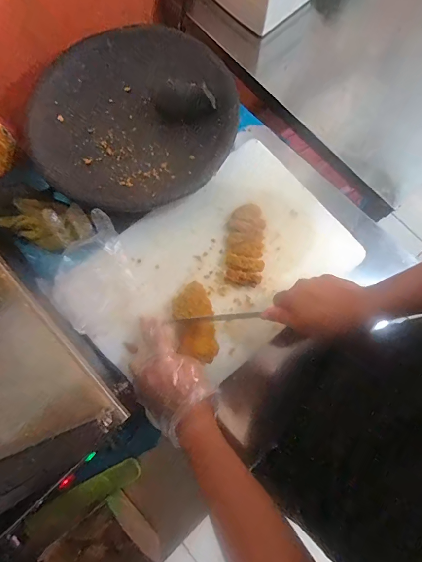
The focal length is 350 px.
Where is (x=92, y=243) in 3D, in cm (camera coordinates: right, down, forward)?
(-18.8, -6.0, 55.8)

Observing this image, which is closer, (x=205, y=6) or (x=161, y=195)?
(x=161, y=195)

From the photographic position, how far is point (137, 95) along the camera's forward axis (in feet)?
2.026

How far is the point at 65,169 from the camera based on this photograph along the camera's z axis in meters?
0.560

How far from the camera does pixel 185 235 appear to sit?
60.1cm

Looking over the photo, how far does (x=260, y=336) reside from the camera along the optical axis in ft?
1.876

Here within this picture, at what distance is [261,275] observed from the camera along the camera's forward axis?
0.578 meters

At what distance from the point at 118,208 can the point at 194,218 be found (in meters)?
0.132

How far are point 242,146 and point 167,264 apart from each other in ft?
0.855

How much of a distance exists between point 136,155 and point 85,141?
89 mm

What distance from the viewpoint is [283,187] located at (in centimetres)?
61.7

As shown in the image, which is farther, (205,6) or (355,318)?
(205,6)

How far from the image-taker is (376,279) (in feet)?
1.941

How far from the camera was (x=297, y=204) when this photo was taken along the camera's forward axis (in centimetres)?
61.1

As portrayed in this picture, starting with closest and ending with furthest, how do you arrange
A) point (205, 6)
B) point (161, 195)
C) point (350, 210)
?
point (161, 195) → point (350, 210) → point (205, 6)

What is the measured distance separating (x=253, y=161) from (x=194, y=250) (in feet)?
0.642

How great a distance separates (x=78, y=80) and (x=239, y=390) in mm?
671

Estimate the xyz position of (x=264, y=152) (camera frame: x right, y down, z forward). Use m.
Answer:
(0.097, -0.232, 0.633)

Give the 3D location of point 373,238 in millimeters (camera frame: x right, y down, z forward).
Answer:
(282, -74, 610)

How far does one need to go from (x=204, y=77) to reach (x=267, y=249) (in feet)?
1.013

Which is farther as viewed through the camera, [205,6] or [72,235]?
[205,6]

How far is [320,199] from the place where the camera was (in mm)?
619

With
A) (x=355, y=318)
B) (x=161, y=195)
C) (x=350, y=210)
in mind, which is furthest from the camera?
(x=350, y=210)
